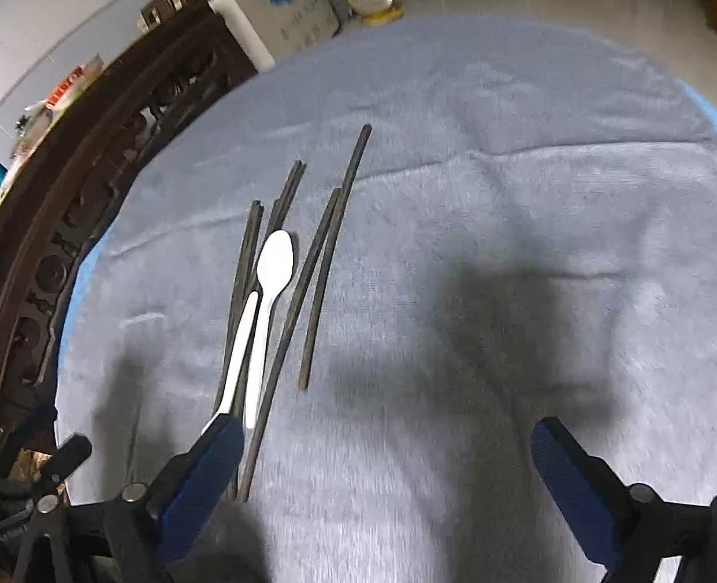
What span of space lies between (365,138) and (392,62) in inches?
6.29

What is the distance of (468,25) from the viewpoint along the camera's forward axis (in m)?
0.373

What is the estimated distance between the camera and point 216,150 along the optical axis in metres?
0.424

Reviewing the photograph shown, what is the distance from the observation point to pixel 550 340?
17.1cm

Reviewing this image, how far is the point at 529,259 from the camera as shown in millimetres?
196

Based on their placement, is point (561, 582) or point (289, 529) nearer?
point (561, 582)

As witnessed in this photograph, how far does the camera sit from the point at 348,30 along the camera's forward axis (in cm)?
208.2

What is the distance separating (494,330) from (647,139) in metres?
0.217

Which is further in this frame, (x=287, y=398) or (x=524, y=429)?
(x=287, y=398)

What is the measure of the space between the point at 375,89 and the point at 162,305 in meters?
0.319

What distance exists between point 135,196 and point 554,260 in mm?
582

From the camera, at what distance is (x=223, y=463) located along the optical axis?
0.089 metres

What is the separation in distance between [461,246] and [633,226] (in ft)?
0.392

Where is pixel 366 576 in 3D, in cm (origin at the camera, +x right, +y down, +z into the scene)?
(0.1, 15.5, 14.8)

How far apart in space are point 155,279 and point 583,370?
0.392 metres

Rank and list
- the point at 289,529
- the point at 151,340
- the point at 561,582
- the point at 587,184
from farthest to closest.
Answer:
1. the point at 151,340
2. the point at 587,184
3. the point at 289,529
4. the point at 561,582

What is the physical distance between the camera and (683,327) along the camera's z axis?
13.8cm

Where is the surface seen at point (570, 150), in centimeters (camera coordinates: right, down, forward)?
(15.8, -11.0, 21.9)

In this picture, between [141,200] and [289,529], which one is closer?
[289,529]

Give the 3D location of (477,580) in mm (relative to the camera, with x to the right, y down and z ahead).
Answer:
(57, 146, 127)

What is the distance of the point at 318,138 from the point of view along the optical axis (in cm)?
33.8

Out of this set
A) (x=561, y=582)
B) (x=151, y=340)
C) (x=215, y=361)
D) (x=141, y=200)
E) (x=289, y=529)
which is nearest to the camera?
(x=561, y=582)

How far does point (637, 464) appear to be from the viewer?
4.79 inches
